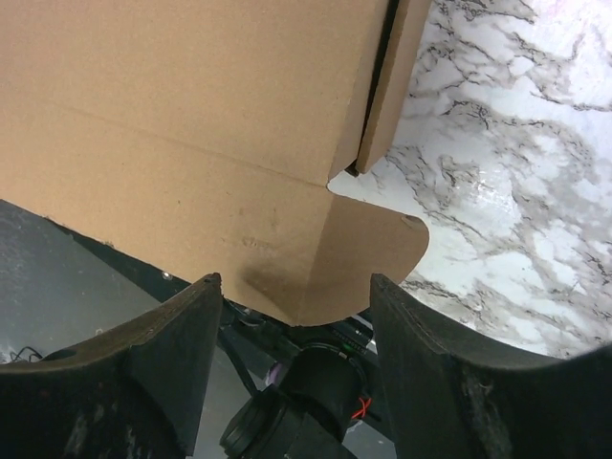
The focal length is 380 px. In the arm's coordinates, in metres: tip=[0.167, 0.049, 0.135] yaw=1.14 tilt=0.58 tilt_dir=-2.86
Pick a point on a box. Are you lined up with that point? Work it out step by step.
Box: pixel (179, 131)
Spot straight below the gripper: (298, 276)
Offset right in the image ≈ -0.058 m
Offset up in the image ≈ 0.054 m
Image right, in the arm's axes = (cos(yaw), sin(yaw)) = (cos(1.14), sin(1.14)) = (0.418, 0.909)
Image up, in the arm's axes = (-sin(yaw), cos(yaw)) = (-0.909, 0.418)
Move = offset right · image right + offset up · image up = -0.058 · (0.418, 0.909) + 0.054 · (-0.909, 0.418) = (-0.073, -0.030) m
New position = tip + move = (0.167, 0.049) + (-0.073, -0.030) = (0.094, 0.019) m
Length of the move = √((-0.073)² + (-0.030)²) = 0.079 m
Lined up (within 0.02 m)? 0.079 ≥ 0.02, so no
